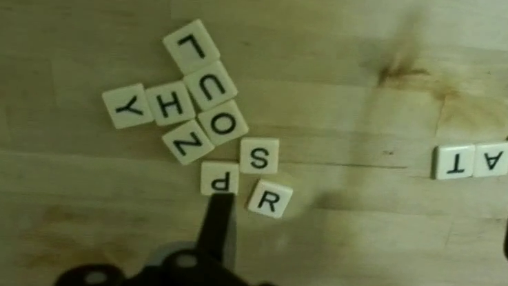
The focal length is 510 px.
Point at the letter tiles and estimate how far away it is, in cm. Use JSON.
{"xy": [223, 122], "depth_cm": 23.6}
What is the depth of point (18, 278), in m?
0.277
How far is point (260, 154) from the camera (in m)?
0.246
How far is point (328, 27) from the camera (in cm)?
22.2
